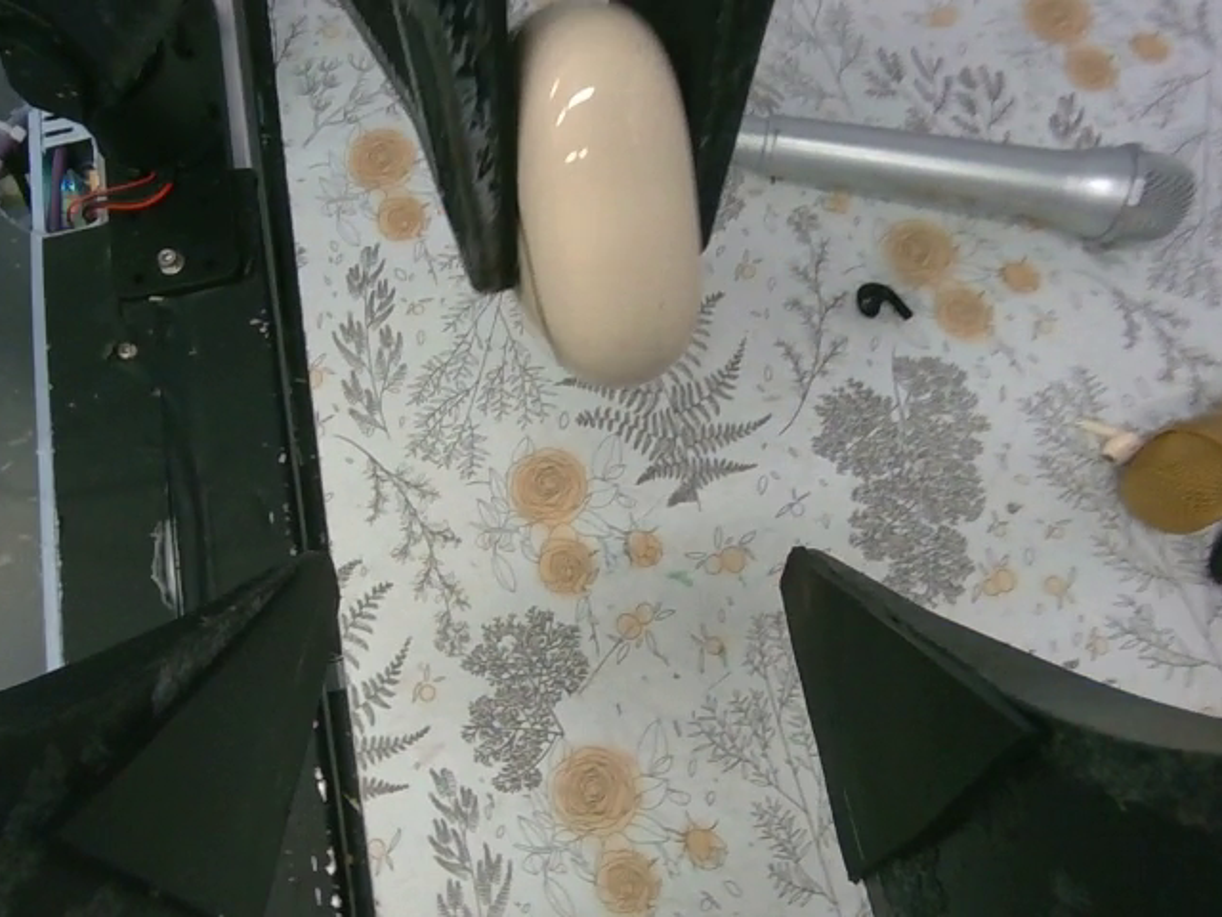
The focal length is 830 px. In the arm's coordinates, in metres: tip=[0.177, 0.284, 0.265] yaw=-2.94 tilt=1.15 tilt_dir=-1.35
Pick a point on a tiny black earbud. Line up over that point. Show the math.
Tiny black earbud: at (873, 295)
Where the gripper would land: (582, 652)
Error right in the image ≈ 0.153 m
Error up in the image ≈ 0.181 m
Image right, in the arm's axes = (cos(yaw), sin(yaw)) = (cos(-2.94), sin(-2.94)) = (-0.980, -0.200)
Image up, in the arm's axes = (-sin(yaw), cos(yaw)) = (0.200, -0.980)
Move = error right · image right + error up · image up = 0.153 · (-0.980, -0.200) + 0.181 · (0.200, -0.980) = (-0.114, -0.208) m
Target = tip + move = (0.177, 0.284) + (-0.114, -0.208) = (0.063, 0.076) m
Distance to move = √((-0.114)² + (-0.208)²) = 0.237 m
Lined up before moving (within 0.02 m)? 0.237 ≥ 0.02, so no
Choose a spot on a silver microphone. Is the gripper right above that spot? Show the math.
Silver microphone: at (1110, 191)
Where the gripper would land: (582, 652)
Error right in the image ≈ 0.263 m
Error up in the image ≈ 0.219 m
Image right, in the arm's axes = (cos(yaw), sin(yaw)) = (cos(-2.94), sin(-2.94)) = (-0.980, -0.200)
Image up, in the arm's axes = (-sin(yaw), cos(yaw)) = (0.200, -0.980)
Move = error right · image right + error up · image up = 0.263 · (-0.980, -0.200) + 0.219 · (0.200, -0.980) = (-0.214, -0.267) m
Target = tip + move = (0.177, 0.284) + (-0.214, -0.267) = (-0.037, 0.017) m
Distance to move = √((-0.214)² + (-0.267)²) = 0.342 m
Lined up (within 0.02 m)? 0.342 ≥ 0.02, so no
